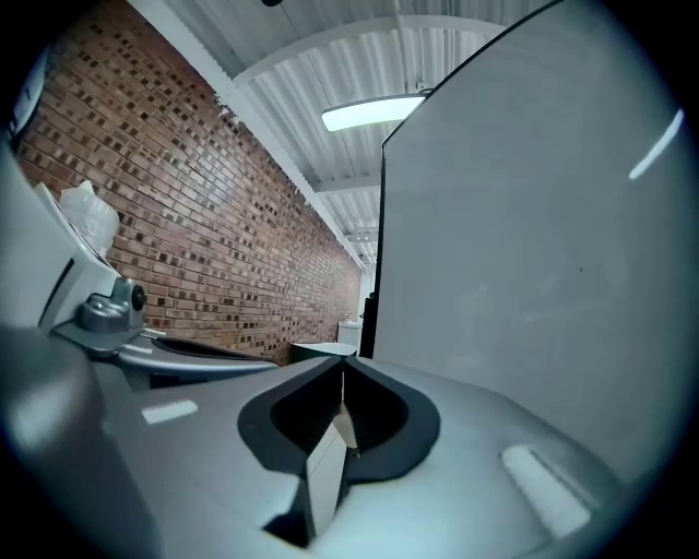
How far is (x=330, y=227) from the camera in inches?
113.92

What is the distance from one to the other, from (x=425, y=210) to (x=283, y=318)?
5.934 ft

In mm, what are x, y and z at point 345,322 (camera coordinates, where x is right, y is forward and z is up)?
(-85, 3688, -1061)

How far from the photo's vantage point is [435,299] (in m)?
0.257

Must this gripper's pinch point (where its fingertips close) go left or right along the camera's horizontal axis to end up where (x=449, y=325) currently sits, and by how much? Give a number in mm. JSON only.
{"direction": "right", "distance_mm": 159}

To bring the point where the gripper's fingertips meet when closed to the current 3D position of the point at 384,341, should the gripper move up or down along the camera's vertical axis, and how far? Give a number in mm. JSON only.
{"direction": "down", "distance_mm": 91}

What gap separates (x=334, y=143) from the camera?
170.2 cm

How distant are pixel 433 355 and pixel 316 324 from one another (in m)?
2.457

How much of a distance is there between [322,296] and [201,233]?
2031mm

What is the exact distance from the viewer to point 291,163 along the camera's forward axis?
1.673 meters

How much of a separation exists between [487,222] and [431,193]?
0.144 metres

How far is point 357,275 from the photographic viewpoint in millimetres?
4923

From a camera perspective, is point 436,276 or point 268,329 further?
point 268,329

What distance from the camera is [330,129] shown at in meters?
1.126

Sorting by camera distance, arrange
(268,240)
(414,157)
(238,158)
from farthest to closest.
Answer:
(268,240) → (238,158) → (414,157)

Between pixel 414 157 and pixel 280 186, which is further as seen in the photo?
pixel 280 186

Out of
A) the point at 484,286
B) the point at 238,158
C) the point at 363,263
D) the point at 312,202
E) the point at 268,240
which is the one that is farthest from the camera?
the point at 363,263

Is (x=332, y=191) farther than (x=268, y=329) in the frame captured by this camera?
Yes

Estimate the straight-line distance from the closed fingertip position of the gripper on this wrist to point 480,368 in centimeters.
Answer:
19.7

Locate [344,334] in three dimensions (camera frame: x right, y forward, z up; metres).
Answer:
(-0.101, 3.357, -1.229)

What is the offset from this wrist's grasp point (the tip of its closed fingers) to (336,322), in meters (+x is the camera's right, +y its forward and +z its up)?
(-0.254, 3.265, -0.918)

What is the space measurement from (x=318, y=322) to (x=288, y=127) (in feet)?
8.945

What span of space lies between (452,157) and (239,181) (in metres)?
1.488

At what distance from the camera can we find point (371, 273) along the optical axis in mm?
4788

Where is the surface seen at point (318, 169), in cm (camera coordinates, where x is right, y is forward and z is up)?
(-45.2, 214.0, 155.6)

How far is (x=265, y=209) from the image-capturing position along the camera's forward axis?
1424 millimetres

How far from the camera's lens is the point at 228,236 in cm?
107.7
